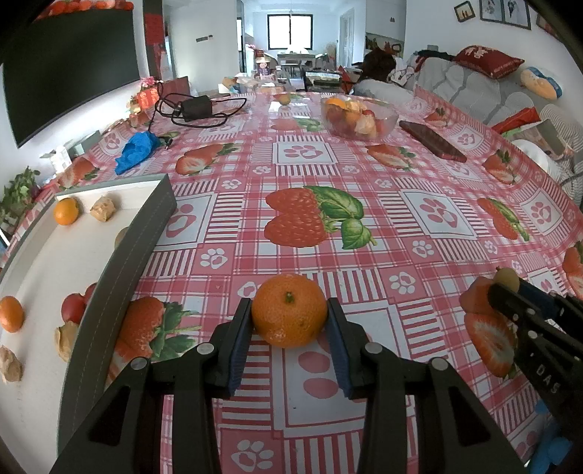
1. What's the depth to the point at [367, 262]? In centimeters, please.
15.1cm
2. What's the depth to the point at [269, 89]? In centimeters, please.
82.3cm
3. What's the depth to the point at [234, 157]? In centimeters, please.
26.2cm
4. What's the depth to the point at [331, 193]? In centimeters, please.
20.7cm
5. What's the depth to the point at [290, 439]? In centimeters, please.
7.5cm
6. What's the depth to the point at [114, 292]? In centimeters, please.
10.7cm
